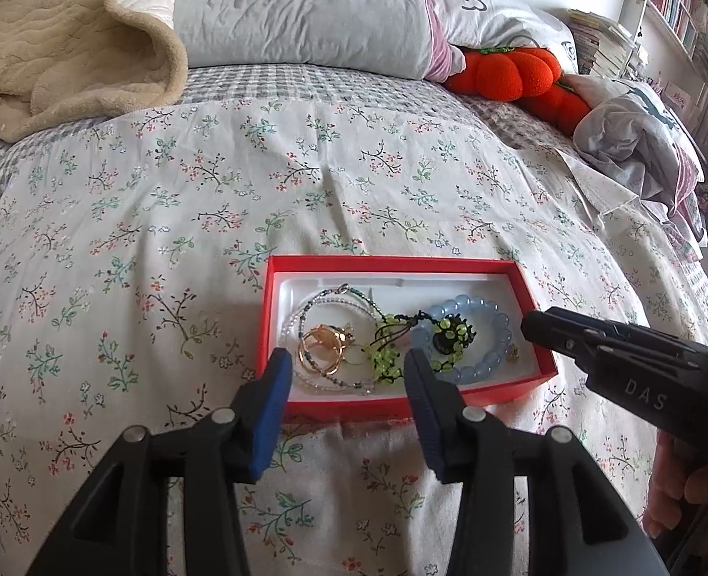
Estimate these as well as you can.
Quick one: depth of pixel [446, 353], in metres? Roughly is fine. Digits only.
0.17
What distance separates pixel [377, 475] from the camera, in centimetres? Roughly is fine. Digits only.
17
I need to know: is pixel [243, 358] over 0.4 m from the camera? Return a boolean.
False
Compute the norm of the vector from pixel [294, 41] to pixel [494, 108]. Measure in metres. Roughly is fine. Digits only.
0.48
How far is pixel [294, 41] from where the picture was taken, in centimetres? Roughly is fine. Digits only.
46
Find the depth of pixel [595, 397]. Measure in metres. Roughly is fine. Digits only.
0.21
